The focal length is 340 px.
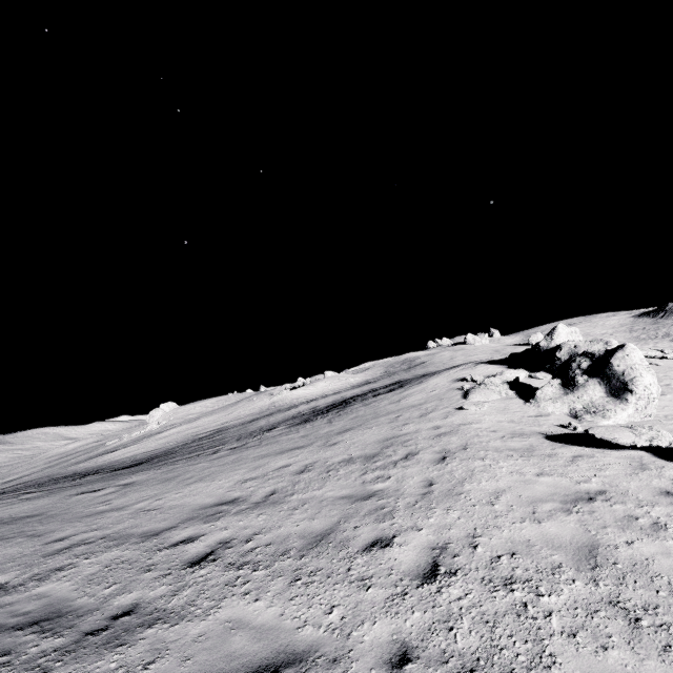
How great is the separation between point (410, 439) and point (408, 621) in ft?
23.1

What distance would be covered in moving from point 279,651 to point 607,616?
3703 mm

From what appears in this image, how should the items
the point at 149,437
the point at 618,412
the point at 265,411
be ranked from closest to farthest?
1. the point at 618,412
2. the point at 265,411
3. the point at 149,437

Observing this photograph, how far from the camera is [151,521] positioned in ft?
28.0

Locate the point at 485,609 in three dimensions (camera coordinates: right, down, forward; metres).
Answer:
(1.78, 3.26, 4.02)

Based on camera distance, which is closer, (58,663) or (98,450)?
(58,663)

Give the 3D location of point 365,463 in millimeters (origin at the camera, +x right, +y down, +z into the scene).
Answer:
(827, 3624, 9625)

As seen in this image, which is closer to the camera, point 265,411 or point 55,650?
point 55,650

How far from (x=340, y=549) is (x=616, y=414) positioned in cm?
1031

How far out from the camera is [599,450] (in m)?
8.38

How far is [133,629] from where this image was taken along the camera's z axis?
4.57 meters

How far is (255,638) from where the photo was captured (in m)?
4.12

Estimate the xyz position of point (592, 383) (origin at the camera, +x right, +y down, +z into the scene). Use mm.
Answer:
(9179, 1677, 12062)

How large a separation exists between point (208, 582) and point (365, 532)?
2.69 meters

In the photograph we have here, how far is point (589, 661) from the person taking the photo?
10.7ft

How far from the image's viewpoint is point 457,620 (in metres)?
3.92

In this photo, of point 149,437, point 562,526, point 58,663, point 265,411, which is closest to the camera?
point 58,663

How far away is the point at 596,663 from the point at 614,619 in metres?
0.69

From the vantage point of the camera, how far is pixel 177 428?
148 feet

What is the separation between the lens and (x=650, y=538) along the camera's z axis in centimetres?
489

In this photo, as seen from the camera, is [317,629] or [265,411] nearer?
[317,629]

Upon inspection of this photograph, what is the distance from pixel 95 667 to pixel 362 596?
128 inches

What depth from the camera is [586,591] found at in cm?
411
